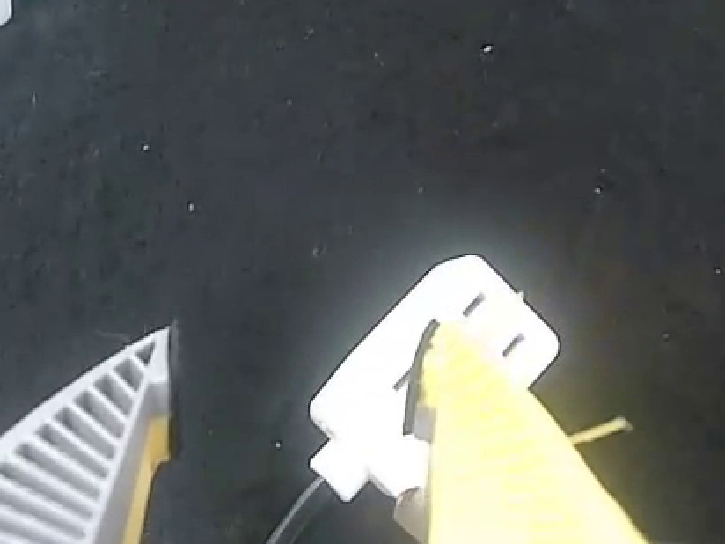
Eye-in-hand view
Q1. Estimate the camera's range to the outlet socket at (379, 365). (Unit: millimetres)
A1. About 170 mm from the camera.

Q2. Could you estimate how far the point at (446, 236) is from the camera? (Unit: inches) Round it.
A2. Somewhere near 8 in.

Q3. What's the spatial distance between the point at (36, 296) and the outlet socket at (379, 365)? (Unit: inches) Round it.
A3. Looks like 3 in.

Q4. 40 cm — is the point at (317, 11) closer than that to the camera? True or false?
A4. true

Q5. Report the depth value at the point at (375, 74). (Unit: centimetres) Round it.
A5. The camera is 20 cm from the point at (375, 74).

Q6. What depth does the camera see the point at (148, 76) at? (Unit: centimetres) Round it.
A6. Depth: 19 cm.

